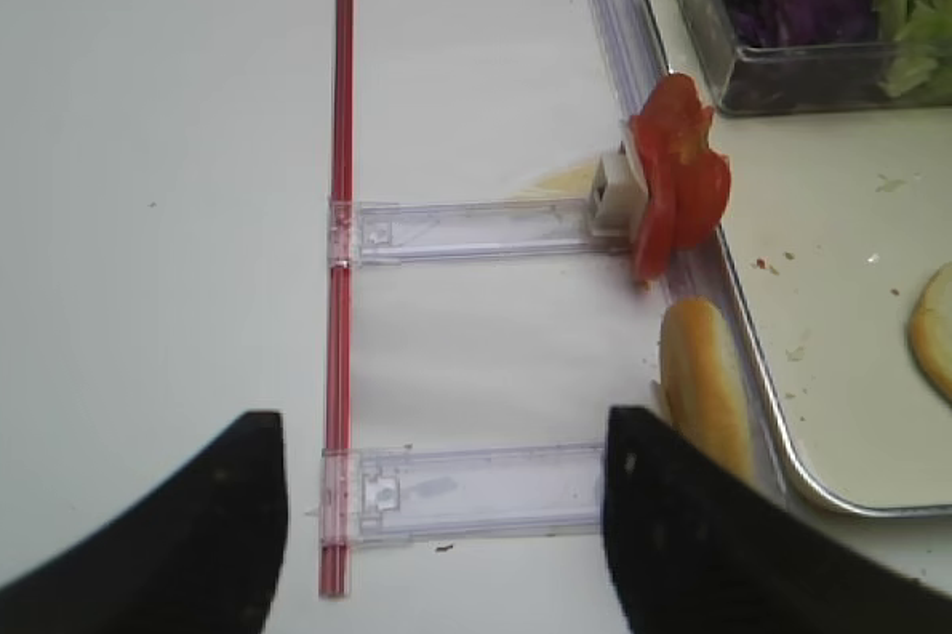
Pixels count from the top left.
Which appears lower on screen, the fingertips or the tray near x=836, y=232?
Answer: The fingertips are lower in the photo.
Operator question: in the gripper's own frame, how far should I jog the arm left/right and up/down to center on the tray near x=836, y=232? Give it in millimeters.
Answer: To line the gripper up with the tray near x=836, y=232 in its own frame, it should move 202 millimeters to the right and 52 millimeters down.
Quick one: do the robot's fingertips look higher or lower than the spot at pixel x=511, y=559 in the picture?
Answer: In the picture, the robot's fingertips appear higher than the spot at pixel x=511, y=559.
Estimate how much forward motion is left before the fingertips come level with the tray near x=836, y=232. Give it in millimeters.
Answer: Roughly 277 millimeters.
